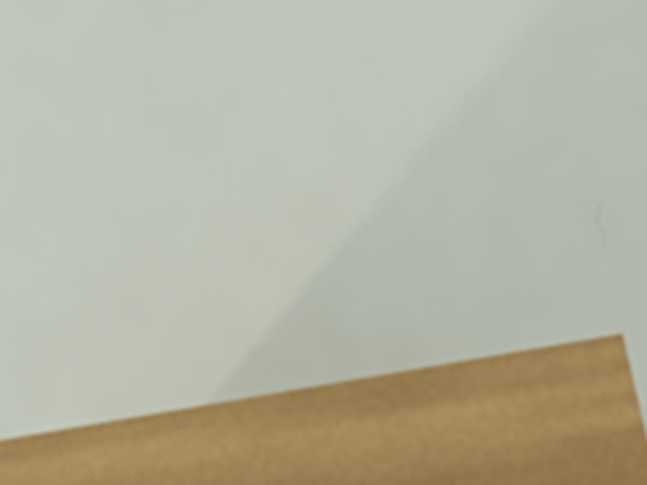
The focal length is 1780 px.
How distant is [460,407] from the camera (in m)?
0.16

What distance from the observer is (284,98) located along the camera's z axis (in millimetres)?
232

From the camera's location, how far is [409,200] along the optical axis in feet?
0.74

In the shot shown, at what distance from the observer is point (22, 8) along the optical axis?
23.8 cm

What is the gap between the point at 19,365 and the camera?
0.728 feet

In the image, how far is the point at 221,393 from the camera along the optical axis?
220 millimetres

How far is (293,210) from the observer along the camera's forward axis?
22.7cm
